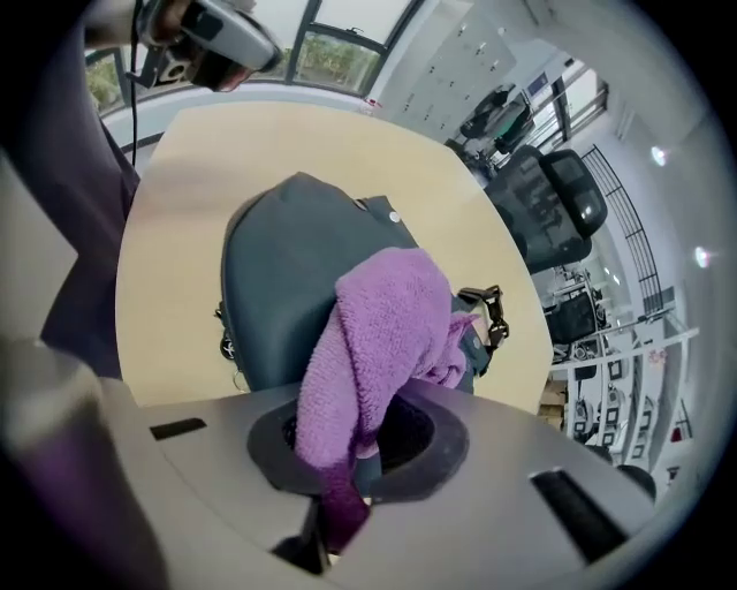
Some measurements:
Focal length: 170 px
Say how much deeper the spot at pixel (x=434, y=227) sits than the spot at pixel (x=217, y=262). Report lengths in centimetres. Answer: 17.0cm
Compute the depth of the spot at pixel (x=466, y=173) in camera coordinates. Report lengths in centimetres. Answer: 59.7cm
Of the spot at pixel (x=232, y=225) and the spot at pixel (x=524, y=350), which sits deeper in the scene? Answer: The spot at pixel (x=524, y=350)
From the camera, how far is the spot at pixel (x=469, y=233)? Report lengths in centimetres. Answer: 39.1cm
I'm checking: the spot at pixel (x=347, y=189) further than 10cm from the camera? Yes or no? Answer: Yes
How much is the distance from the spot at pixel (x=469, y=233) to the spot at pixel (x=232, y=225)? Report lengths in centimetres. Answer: 47.6cm
